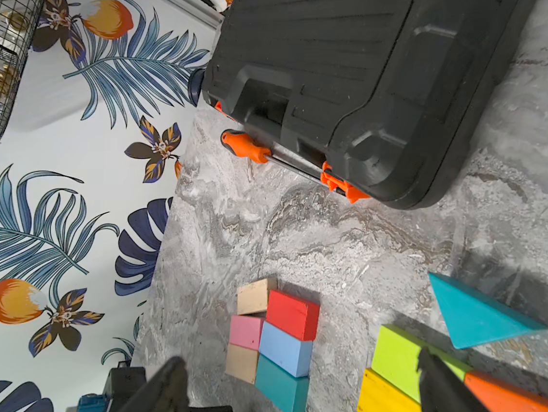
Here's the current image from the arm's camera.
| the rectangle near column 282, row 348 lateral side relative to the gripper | left |
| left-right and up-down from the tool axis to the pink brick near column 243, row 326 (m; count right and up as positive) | [-0.070, -0.197] |
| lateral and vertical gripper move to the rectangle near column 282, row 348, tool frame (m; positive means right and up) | [-0.023, -0.170] |
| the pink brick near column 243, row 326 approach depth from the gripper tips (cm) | 19.4 |
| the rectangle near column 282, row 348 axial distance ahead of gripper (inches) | 5.8 |
